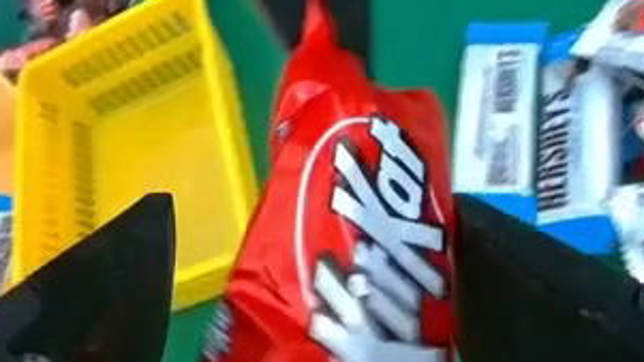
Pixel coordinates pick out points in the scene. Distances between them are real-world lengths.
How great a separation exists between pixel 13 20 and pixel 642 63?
35.5 cm

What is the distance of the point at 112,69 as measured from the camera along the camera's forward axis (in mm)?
359

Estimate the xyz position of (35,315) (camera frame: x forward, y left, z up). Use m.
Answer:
(0.065, 0.028, -0.013)

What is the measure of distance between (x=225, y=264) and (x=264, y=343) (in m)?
0.182

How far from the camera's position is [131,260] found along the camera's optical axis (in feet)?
0.262

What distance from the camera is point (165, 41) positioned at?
352 millimetres

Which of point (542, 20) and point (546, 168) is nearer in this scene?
point (546, 168)

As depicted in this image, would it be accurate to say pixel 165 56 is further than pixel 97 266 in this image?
Yes

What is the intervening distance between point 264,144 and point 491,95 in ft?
0.360

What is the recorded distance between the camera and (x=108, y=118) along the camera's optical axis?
38.4cm

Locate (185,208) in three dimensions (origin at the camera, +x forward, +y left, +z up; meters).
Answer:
(0.345, 0.069, -0.014)

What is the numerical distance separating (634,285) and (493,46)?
0.815 ft

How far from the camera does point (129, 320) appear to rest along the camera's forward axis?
7.8 centimetres

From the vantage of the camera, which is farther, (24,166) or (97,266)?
(24,166)

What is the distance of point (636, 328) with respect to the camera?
0.230 ft

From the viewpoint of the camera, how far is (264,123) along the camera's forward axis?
0.352 m

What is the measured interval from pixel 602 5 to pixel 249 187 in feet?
0.566

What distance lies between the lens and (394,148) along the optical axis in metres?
0.097

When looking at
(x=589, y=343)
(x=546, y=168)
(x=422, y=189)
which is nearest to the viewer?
(x=589, y=343)

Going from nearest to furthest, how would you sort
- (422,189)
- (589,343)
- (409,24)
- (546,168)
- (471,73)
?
(589,343) < (422,189) < (546,168) < (471,73) < (409,24)

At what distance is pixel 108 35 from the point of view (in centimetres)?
34.2

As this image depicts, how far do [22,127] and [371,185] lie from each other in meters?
0.287

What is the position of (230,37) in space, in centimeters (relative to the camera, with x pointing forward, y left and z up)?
(38.5, 5.3, 8.1)
